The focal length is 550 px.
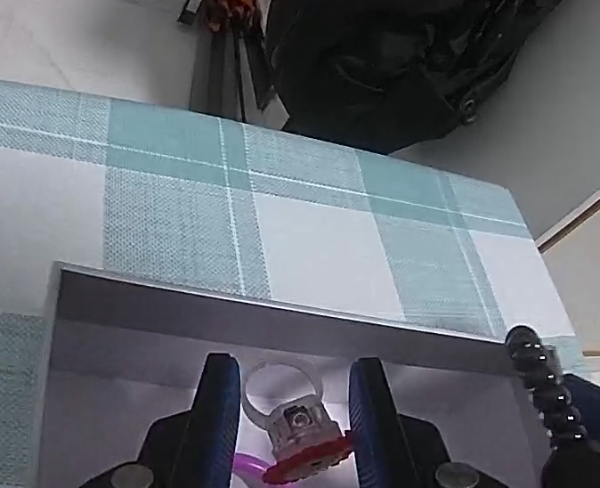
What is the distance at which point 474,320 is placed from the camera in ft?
0.925

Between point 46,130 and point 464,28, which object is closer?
point 46,130

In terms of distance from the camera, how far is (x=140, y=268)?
0.672 feet

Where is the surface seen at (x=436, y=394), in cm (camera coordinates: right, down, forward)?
(5.5, 6.1, 21.1)

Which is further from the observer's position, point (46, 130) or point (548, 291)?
point (548, 291)

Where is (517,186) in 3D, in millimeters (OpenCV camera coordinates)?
(200, -53, 476)

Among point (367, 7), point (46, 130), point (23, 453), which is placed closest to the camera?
point (23, 453)

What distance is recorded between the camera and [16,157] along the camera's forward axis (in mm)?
200

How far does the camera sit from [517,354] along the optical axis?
4.98 inches

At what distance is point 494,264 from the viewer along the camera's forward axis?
320 millimetres

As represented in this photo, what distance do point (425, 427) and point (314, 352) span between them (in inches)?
3.16

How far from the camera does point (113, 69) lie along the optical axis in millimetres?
880

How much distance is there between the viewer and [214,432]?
9.1 centimetres

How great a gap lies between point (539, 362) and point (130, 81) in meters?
0.896

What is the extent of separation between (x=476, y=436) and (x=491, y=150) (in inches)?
14.07

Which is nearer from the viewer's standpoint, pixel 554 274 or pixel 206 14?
pixel 554 274

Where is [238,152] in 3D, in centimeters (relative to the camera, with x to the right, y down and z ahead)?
(-3.1, -4.5, 26.8)

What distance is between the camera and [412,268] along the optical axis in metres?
0.282

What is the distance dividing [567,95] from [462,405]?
0.336 metres

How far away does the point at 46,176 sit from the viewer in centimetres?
20.4

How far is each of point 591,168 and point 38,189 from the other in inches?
15.94

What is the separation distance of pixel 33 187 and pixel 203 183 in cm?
7.7

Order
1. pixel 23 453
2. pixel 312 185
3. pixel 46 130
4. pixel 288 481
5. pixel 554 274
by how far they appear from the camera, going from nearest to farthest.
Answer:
pixel 288 481 → pixel 23 453 → pixel 46 130 → pixel 312 185 → pixel 554 274
